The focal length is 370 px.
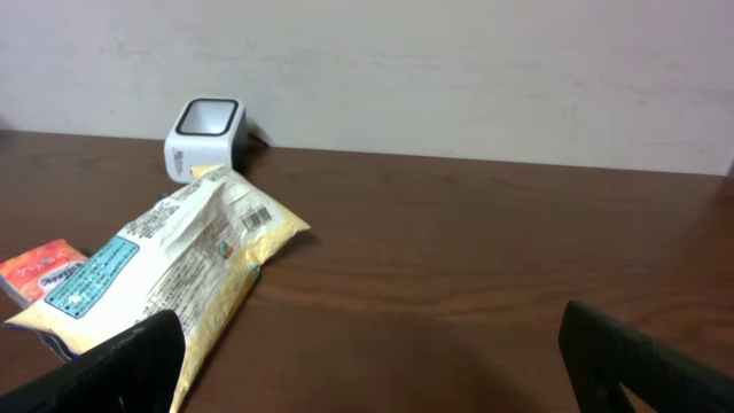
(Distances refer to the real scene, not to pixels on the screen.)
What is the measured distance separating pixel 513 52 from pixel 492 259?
31.2 centimetres

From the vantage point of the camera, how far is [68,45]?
0.567 meters

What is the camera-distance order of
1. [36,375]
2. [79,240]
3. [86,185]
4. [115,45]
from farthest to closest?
[115,45] → [86,185] → [79,240] → [36,375]

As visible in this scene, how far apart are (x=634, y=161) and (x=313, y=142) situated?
0.514 metres

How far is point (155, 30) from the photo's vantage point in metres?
0.545

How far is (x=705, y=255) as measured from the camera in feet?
1.314

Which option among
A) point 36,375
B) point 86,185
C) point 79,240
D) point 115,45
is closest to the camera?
point 36,375

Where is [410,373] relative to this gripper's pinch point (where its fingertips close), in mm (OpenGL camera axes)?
(34, -88, -175)

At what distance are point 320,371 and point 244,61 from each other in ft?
1.529

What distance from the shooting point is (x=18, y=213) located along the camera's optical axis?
435 mm

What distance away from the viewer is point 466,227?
433 mm

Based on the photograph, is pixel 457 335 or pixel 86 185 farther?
pixel 86 185

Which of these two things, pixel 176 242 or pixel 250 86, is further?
pixel 250 86

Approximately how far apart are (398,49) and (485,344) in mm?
411

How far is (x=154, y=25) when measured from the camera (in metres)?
0.542

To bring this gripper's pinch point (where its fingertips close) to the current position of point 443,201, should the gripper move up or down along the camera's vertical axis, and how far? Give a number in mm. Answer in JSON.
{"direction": "up", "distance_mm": 40}

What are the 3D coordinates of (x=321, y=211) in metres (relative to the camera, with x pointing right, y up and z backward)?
(-0.051, -0.008, -0.454)

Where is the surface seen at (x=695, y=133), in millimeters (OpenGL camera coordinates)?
(499, 107, -554)

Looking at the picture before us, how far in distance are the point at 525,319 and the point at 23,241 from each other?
0.508m

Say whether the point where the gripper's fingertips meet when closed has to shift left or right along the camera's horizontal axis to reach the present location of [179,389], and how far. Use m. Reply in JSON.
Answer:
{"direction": "left", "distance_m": 0.120}

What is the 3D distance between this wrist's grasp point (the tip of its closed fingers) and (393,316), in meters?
0.231

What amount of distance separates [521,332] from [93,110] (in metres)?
0.713

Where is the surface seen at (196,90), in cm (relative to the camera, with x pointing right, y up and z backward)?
(-26.4, 18.2, -58.6)

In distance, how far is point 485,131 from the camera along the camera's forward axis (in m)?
0.580

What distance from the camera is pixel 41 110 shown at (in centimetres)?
62.7

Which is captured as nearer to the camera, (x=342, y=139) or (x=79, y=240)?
(x=79, y=240)

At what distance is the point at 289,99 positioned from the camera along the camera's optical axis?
581 mm
